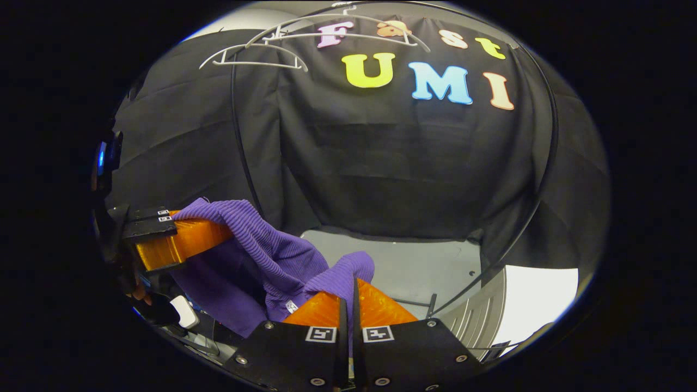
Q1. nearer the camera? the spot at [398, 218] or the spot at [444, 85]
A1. spot at [444, 85]

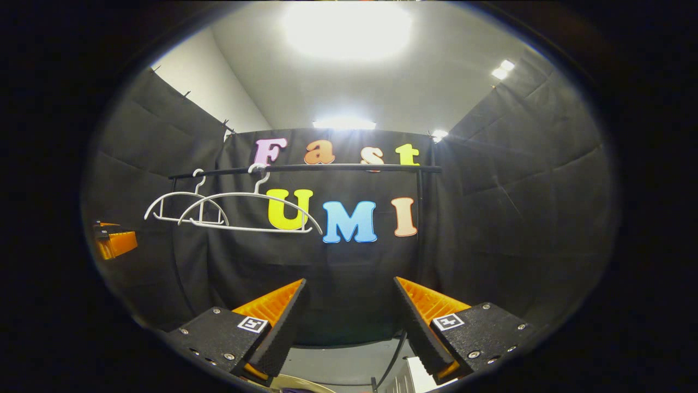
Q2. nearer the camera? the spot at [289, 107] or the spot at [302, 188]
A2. spot at [302, 188]

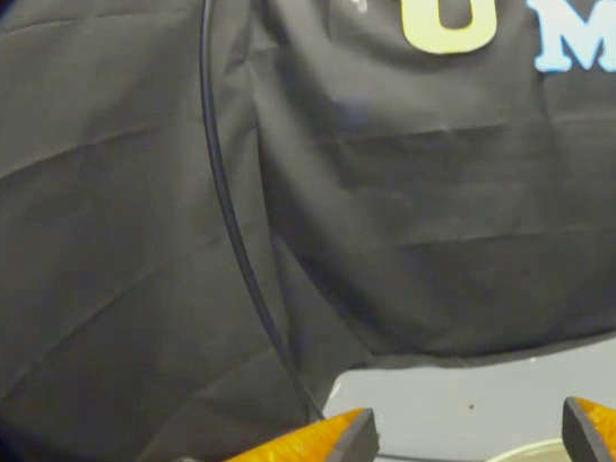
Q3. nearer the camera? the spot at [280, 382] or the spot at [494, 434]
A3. spot at [494, 434]

